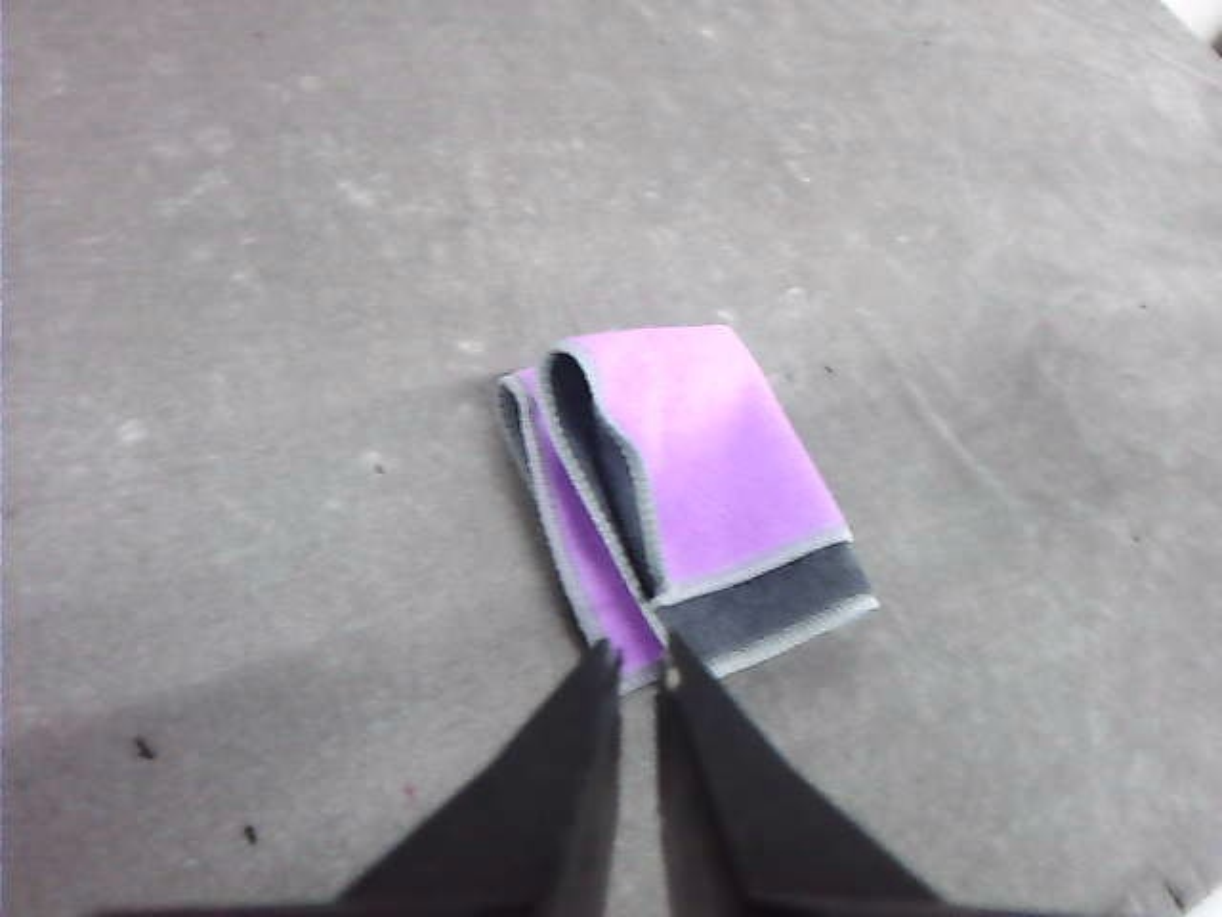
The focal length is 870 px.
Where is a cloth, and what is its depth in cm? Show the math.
Position in the image: (694, 520)
Opposite edges: (619, 331), (747, 665)
Apparent size = √((747 − 619)² + (665 − 331)²) = 358 px
True size ≈ 13.8 cm
Depth = focal length × true size ÷ apparent size = 870 × 13.8 ÷ 358 = 33.5 cm
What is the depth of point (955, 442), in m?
0.418
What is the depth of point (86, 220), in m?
0.331
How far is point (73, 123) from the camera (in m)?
0.353
